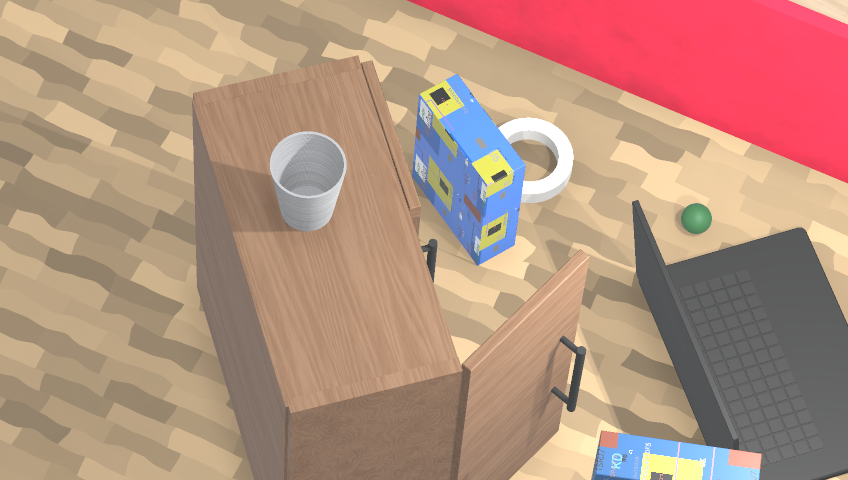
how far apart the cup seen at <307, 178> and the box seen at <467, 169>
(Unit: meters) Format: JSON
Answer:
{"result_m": 0.40}
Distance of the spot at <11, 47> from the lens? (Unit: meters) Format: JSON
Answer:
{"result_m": 4.66}
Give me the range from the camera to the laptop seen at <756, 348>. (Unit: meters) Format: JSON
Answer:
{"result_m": 4.48}
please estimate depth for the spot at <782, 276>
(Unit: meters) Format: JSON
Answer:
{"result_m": 4.54}
